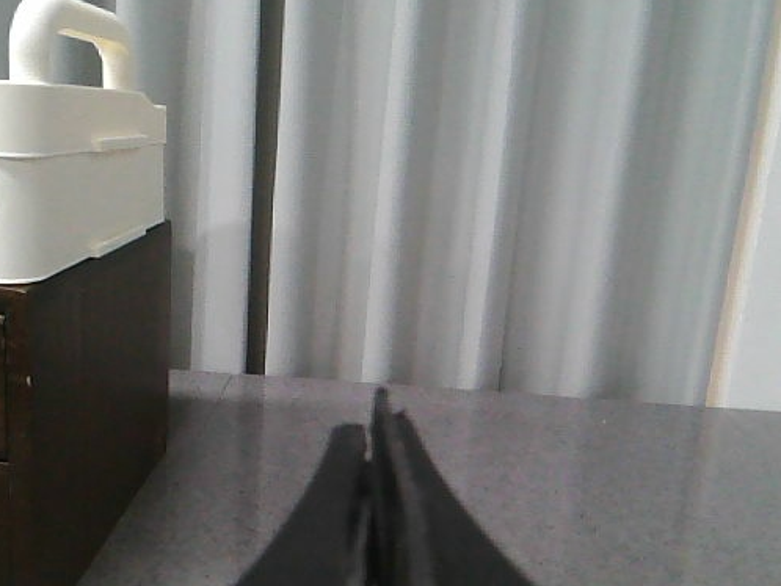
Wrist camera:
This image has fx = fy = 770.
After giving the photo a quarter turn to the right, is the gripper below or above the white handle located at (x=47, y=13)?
Below.
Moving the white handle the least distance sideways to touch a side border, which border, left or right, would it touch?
Left.
